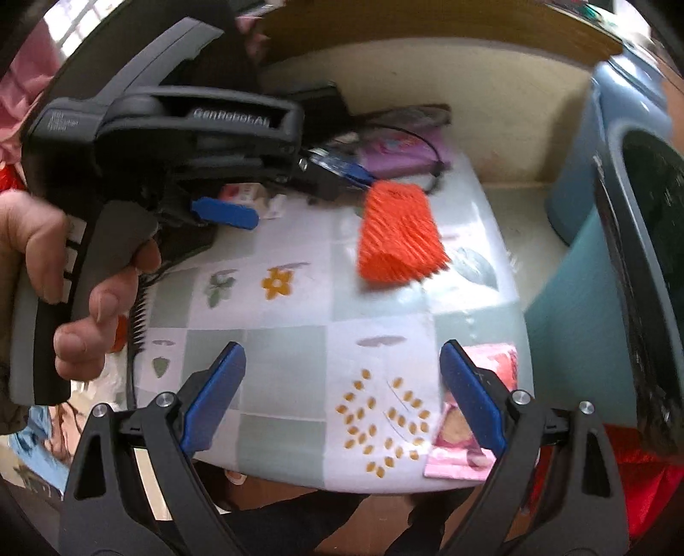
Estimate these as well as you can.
I'd like to know which is nearer the camera: the point at x=443, y=384 or the point at x=183, y=142.
=> the point at x=183, y=142
What distance is the point at x=246, y=88 from the camera at?
=> 23.7 centimeters
If you measured straight from the point at x=364, y=171 to the point at x=486, y=127 with a ruler, what would you get?
=> 28.0 centimeters
In terms of distance from the camera, does the point at x=256, y=469 exceed the point at x=364, y=171?
=> no
How far away from the viewer does the point at x=292, y=388 sit?
=> 24.7 centimeters
Depth to the point at x=486, y=127, please.
=> 37.6 centimeters
how far away is the point at x=292, y=388 from the point at x=246, y=88
=> 33.9 centimeters
